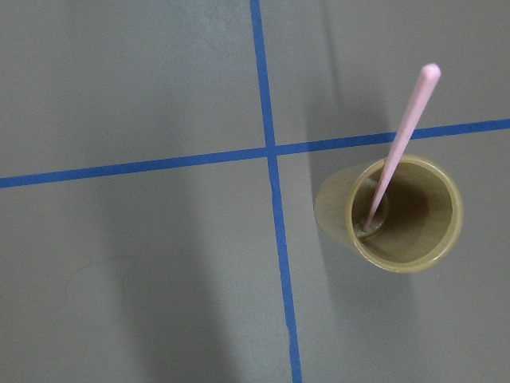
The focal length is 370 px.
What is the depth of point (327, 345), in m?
0.383
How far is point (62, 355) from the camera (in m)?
0.380
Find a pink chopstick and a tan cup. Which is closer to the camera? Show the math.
Pink chopstick: at (398, 144), depth ≈ 22.7 cm
Tan cup: at (415, 239), depth ≈ 29.3 cm
Depths: 22.7 < 29.3
Answer: pink chopstick
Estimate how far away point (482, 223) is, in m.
0.384
